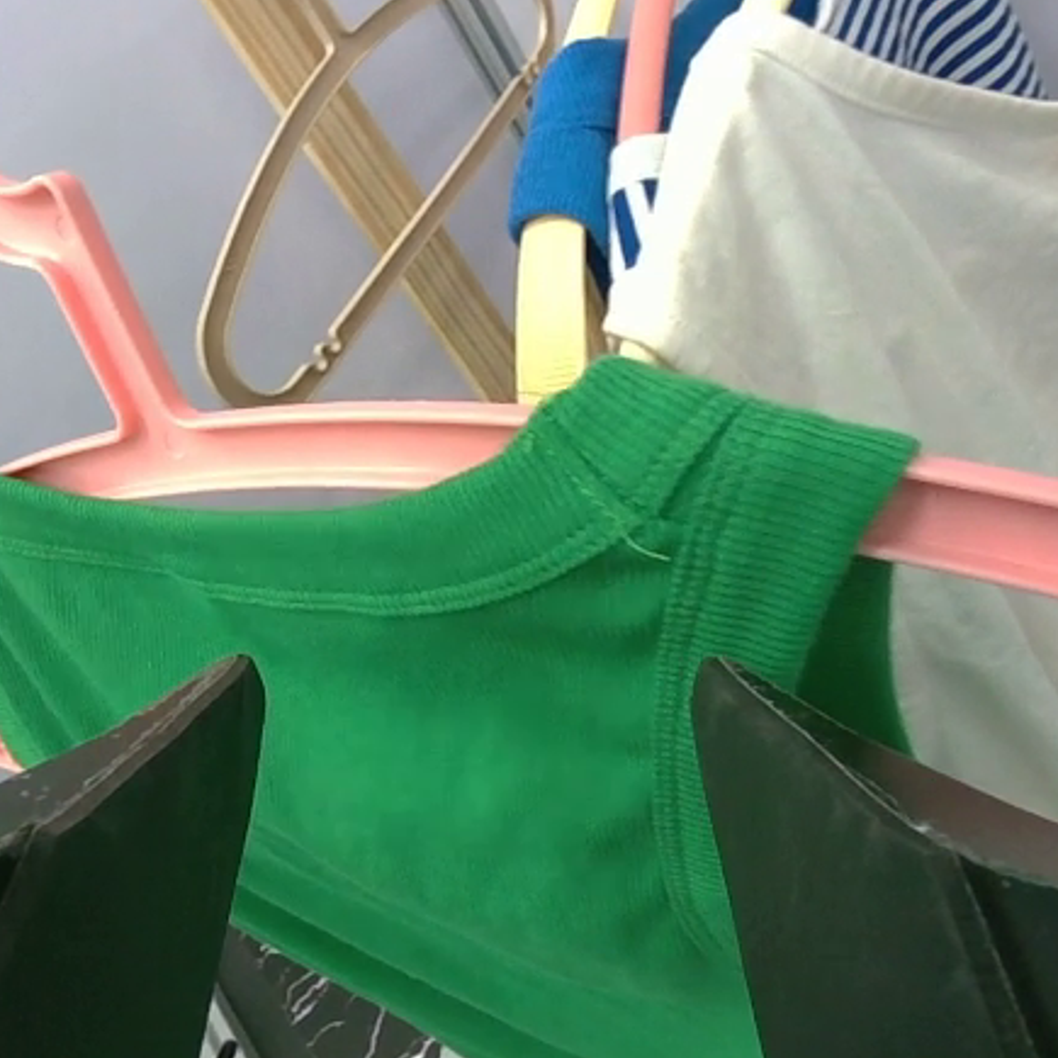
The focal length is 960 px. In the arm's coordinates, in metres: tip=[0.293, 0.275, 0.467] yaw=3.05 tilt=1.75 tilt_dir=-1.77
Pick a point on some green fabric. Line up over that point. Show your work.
Green fabric: at (482, 835)
Where the gripper would land: (687, 928)
Gap right in the picture ~ -0.036 m
Gap up in the picture ~ 0.024 m
Picture right, in the arm's axes = (cos(yaw), sin(yaw)) = (cos(3.05), sin(3.05)) = (-0.996, 0.091)
Picture up, in the arm's axes = (-sin(yaw), cos(yaw)) = (-0.091, -0.996)
Move = gap right * picture right + gap up * picture up = -0.036 * (-0.996, 0.091) + 0.024 * (-0.091, -0.996) = (0.034, -0.027) m
Goal = tip + move = (0.293, 0.275) + (0.034, -0.027) = (0.327, 0.248) m
Length of the move = sqrt(0.034**2 + (-0.027)**2) = 0.043 m
Lined up before moving (within 0.02 m)? 0.043 >= 0.02, so no
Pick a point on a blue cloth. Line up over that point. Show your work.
Blue cloth: at (563, 161)
Where the gripper would land: (687, 928)
Gap right in the picture ~ 0.039 m (measured parallel to the ground, though from here the point appears left of the landing spot)
Gap up in the picture ~ 0.151 m
Picture right, in the arm's axes = (cos(yaw), sin(yaw)) = (cos(3.05), sin(3.05)) = (-0.996, 0.091)
Picture up, in the arm's axes = (-sin(yaw), cos(yaw)) = (-0.091, -0.996)
Move = gap right * picture right + gap up * picture up = 0.039 * (-0.996, 0.091) + 0.151 * (-0.091, -0.996) = (-0.053, -0.147) m
Goal = tip + move = (0.293, 0.275) + (-0.053, -0.147) = (0.240, 0.128) m
Length of the move = sqrt((-0.053)**2 + (-0.147)**2) = 0.156 m
Lined up before moving (within 0.02 m)? 0.156 >= 0.02, so no
